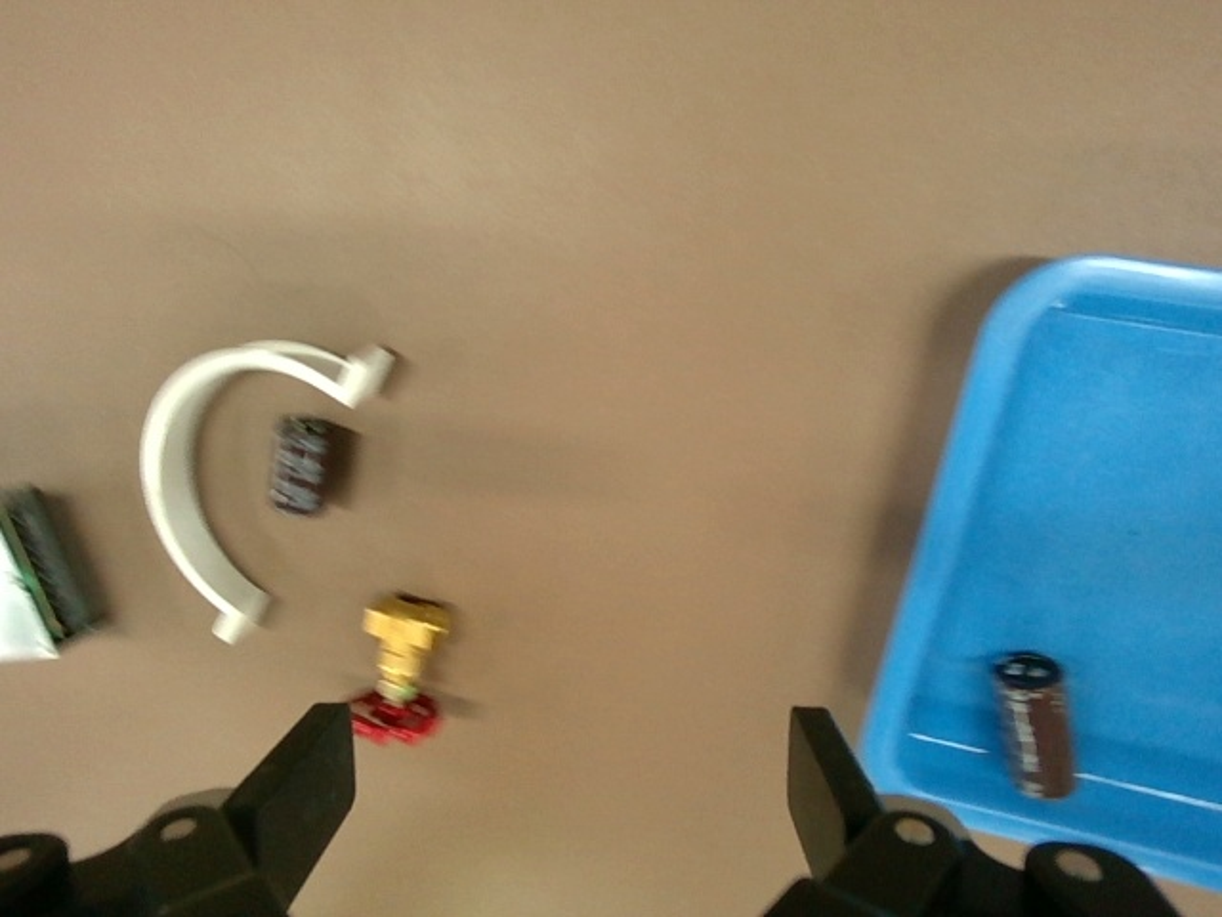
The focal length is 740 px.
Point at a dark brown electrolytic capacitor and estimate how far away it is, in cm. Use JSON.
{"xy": [1028, 679], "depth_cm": 33.0}
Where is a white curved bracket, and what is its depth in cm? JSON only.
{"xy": [350, 381], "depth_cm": 35.1}
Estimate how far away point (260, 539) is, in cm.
42.3
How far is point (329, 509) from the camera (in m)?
0.407
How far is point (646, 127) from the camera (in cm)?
31.5
